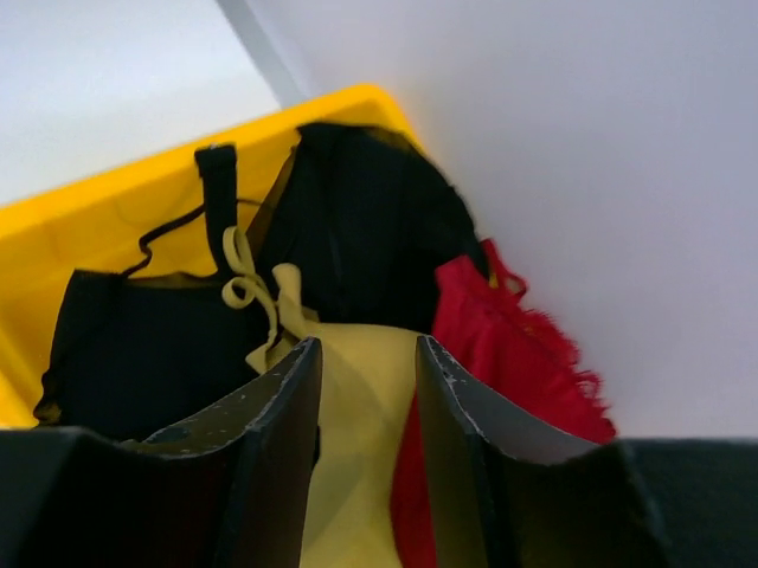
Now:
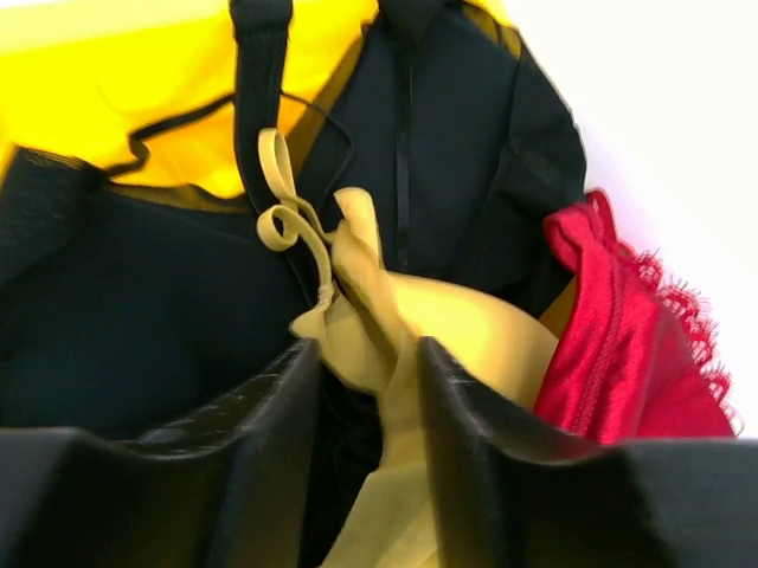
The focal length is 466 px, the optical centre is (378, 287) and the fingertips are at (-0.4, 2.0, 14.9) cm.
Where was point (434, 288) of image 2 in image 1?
[343, 328]
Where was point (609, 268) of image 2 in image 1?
[461, 301]
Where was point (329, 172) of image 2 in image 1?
[281, 248]
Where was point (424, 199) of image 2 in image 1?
[353, 259]
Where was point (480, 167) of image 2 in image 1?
[391, 233]
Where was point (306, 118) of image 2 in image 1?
[260, 213]
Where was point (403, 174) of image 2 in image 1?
[334, 244]
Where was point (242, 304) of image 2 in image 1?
[215, 346]
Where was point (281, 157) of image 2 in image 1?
[240, 245]
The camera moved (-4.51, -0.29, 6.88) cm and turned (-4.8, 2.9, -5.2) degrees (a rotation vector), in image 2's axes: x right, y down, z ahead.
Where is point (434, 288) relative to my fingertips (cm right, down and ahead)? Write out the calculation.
In image 1: (343, 328)
Lens distortion: small
Corrected for the turn = (343, 328) rotated by (4.8, -2.9, 5.2) degrees = (318, 285)
Parallax in x = 318 - 434 = -116 px
Pixels from centre = 318 - 378 = -60 px
Depth = (focal length * move right - pixels from centre * move ahead) / parallax = (466 * (-4.51) - (-60) * 6.88) / (-116) = (-2101.66 - (-412.8)) / (-116) = -1688.86 / (-116) = 14.6 cm
Right of the camera = (x - centre x) * depth / focal length = (434 - 378) * 14.6 / 466 = 1.8 cm
Down from the camera = (y - centre y) * depth / focal length = (288 - 287) * 14.6 / 466 = 0.0 cm
From the fingertips = (right, down, depth) - fingertips = (1.8, 0.0, 14.6) - (-0.4, 2.0, 14.9) = (2.2, -2.0, -0.3) cm
Between the fingers? maybe
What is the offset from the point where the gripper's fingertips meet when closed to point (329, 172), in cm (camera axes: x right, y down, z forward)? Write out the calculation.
In image 1: (281, 248)
Lens distortion: small
Corrected for the turn = (281, 248) rotated by (4.8, -2.9, 5.2) degrees = (261, 198)
Parallax in x = 261 - 329 = -68 px
Pixels from centre = 261 - 378 = -117 px
Depth = (focal length * move right - pixels from centre * move ahead) / parallax = (466 * (-4.51) - (-117) * 6.88) / (-68) = (-2101.66 - (-804.96)) / (-68) = -1296.7 / (-68) = 19.1 cm
Right of the camera = (x - centre x) * depth / focal length = (329 - 378) * 19.1 / 466 = -2.0 cm
Down from the camera = (y - centre y) * depth / focal length = (172 - 287) * 19.1 / 466 = -4.7 cm
From the fingertips = (right, down, depth) - fingertips = (-2.0, -4.7, 19.1) - (-0.4, 2.0, 14.9) = (-1.6, -6.7, 4.2) cm
Between the fingers? no
